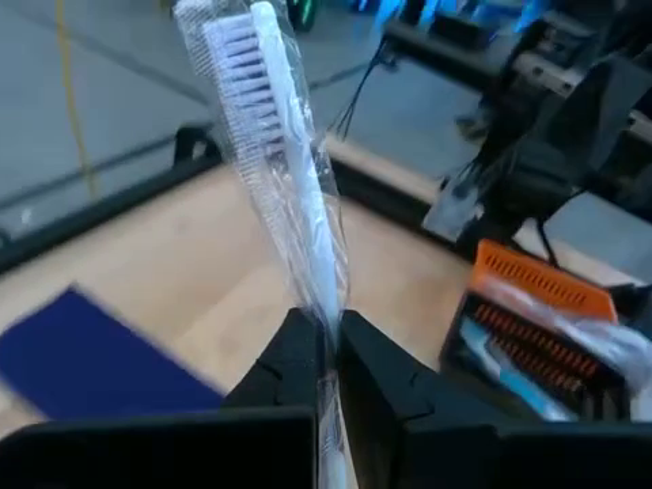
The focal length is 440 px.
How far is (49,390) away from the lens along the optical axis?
300 mm

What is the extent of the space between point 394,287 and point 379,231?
10.4 centimetres

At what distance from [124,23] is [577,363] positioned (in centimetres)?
419.1

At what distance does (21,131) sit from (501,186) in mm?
2286

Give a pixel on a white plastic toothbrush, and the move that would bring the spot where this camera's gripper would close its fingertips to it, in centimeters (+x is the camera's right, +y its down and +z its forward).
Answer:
[280,177], offset (-1.0, -3.4, -1.7)

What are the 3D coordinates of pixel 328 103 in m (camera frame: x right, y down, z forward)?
(0.008, -1.020, 3.217)

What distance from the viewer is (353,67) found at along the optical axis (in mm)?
4039

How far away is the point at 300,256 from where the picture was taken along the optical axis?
0.096 meters

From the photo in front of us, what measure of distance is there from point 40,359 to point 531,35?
41.2 cm

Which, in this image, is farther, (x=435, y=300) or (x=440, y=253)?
(x=440, y=253)

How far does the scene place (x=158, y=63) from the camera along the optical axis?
3.112m

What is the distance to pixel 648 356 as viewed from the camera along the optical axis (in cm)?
37.6

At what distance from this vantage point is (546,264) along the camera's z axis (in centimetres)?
61.3

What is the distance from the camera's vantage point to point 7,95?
2207mm

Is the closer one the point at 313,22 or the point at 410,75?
the point at 410,75

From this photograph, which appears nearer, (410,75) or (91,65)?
(91,65)

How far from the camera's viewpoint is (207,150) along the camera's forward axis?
592mm

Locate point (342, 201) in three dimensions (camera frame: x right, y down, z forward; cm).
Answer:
(2.2, -6.0, 62.3)
